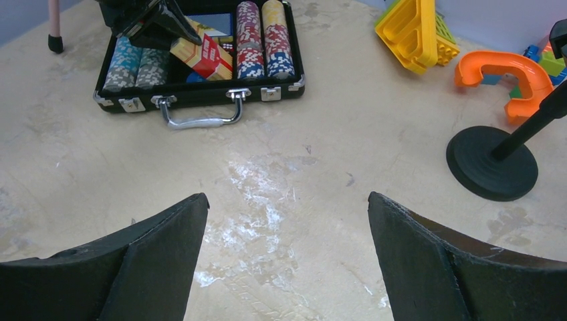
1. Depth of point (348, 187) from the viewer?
36.9 centimetres
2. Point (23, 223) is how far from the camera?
34.4 centimetres
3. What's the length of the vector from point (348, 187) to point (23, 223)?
39.5 centimetres
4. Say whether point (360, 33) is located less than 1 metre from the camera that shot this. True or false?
true
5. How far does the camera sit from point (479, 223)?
34.6 centimetres
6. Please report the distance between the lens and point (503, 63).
43.1 centimetres
